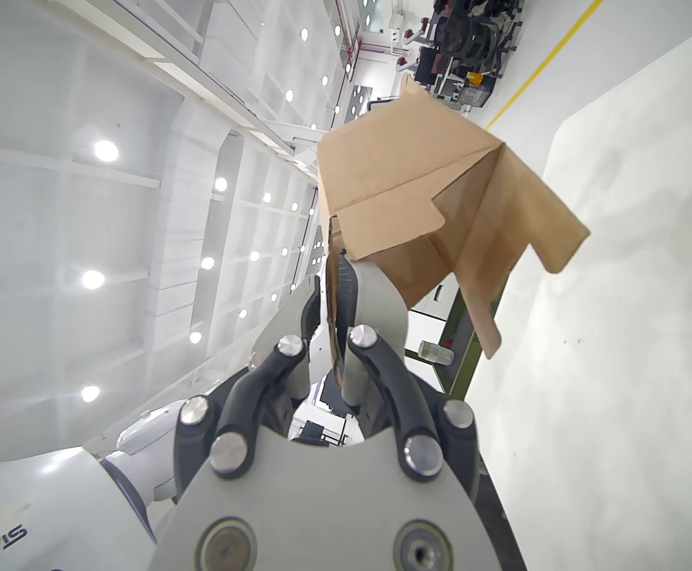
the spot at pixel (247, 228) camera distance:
5.23 m.
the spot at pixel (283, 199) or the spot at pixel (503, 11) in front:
The spot at pixel (503, 11).
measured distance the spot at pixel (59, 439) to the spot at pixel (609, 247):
5.35 m.
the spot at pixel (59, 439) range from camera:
3.12 m.
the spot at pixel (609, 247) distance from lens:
0.27 m.
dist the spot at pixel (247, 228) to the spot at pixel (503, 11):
5.22 m.
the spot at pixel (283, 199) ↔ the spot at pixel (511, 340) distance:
6.13 m.
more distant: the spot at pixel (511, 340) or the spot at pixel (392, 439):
The spot at pixel (511, 340).
